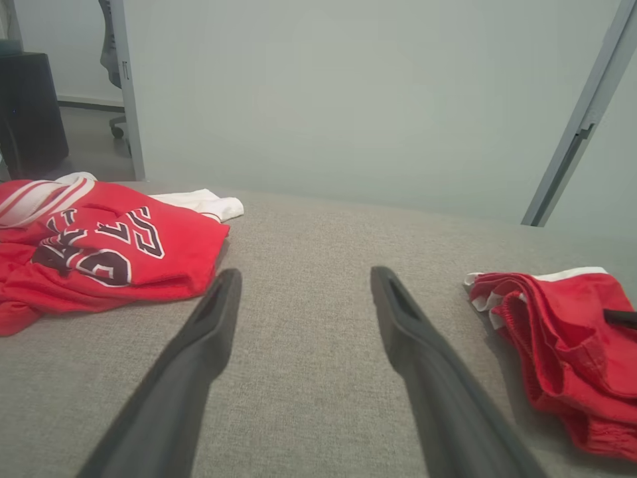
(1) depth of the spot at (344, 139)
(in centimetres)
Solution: around 74.9 centimetres
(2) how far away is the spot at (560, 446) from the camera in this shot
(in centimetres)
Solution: around 19.3 centimetres
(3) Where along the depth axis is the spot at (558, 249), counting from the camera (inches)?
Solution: around 16.7 inches
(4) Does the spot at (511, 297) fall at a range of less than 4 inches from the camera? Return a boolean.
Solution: false
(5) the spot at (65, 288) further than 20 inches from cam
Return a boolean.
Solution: false
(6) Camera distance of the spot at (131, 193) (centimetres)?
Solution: around 34.5 centimetres
